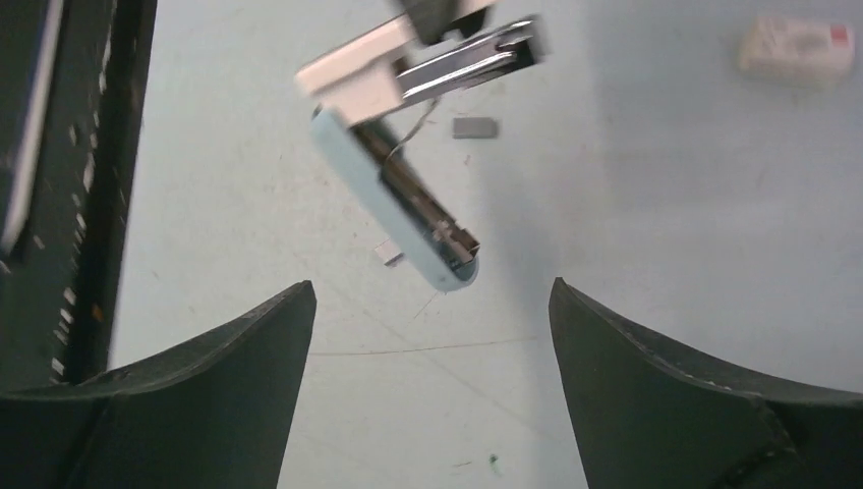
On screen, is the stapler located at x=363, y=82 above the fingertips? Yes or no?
yes

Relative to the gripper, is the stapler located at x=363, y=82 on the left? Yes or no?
yes

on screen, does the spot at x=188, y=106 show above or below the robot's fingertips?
above

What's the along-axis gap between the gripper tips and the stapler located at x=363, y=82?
approximately 0.071 m

